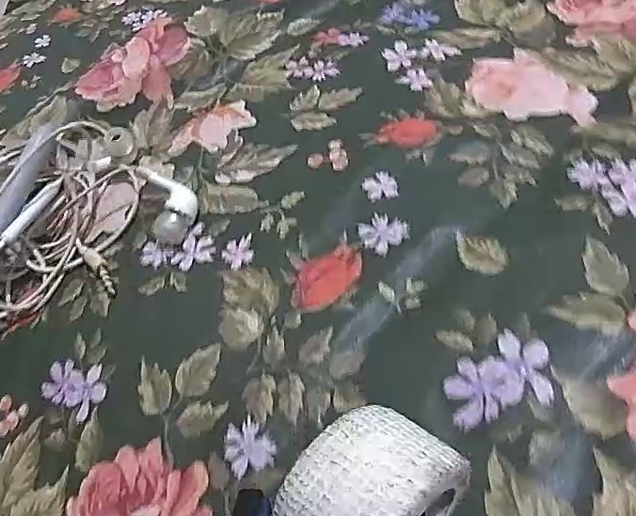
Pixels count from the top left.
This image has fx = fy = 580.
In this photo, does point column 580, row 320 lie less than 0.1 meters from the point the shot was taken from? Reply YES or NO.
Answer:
NO
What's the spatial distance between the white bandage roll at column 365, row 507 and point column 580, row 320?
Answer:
0.078 meters
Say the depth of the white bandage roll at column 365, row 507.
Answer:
0.096 meters
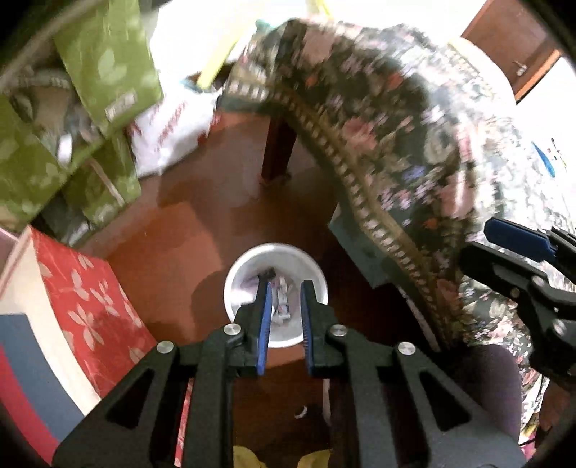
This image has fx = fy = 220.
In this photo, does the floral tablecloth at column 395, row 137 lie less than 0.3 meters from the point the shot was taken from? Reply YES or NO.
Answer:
YES
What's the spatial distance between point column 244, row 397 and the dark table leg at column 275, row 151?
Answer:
0.644 meters
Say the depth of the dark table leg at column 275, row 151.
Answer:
0.518 meters
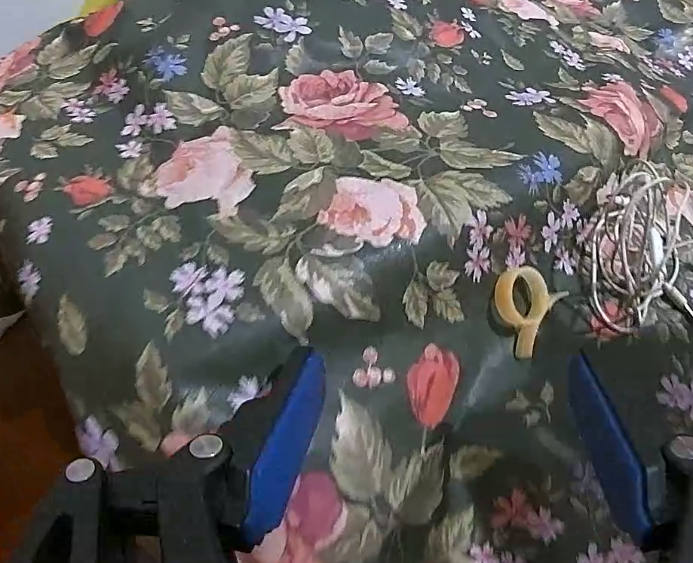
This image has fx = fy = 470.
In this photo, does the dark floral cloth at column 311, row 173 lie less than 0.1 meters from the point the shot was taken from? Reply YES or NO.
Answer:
NO
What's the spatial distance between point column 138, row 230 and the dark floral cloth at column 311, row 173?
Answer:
0.066 meters
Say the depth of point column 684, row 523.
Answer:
0.046 meters
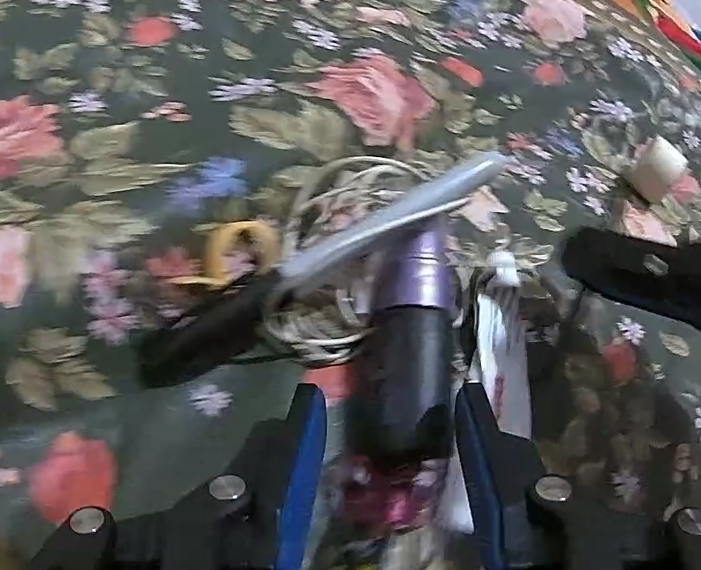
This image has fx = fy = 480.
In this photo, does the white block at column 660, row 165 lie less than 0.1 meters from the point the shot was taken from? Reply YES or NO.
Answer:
NO
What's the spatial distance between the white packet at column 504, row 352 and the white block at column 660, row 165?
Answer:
0.165 meters
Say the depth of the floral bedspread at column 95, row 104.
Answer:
0.160 meters
